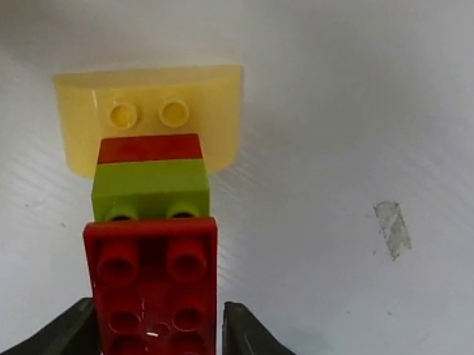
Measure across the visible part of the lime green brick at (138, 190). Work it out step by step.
True size ~ 2.9 cm
Edges: (91, 193), (207, 187)
Size in the image = sqrt((207 - 91)**2 + (193 - 187)**2) = 116 px
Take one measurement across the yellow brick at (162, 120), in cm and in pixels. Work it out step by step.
True size ~ 6.1 cm
Edges: (61, 126), (238, 117)
Size in the image = sqrt((238 - 61)**2 + (126 - 117)**2) = 177 px
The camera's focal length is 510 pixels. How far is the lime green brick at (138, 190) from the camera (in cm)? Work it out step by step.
Depth = focal length * true size / size in the image = 510 * 2.9 / 116 = 12.8 cm
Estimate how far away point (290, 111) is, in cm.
18.5
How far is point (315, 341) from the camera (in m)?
0.249
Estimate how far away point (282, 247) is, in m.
0.217
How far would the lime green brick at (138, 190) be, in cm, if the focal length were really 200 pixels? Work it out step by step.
Depth = focal length * true size / size in the image = 200 * 2.9 / 116 = 5.0 cm
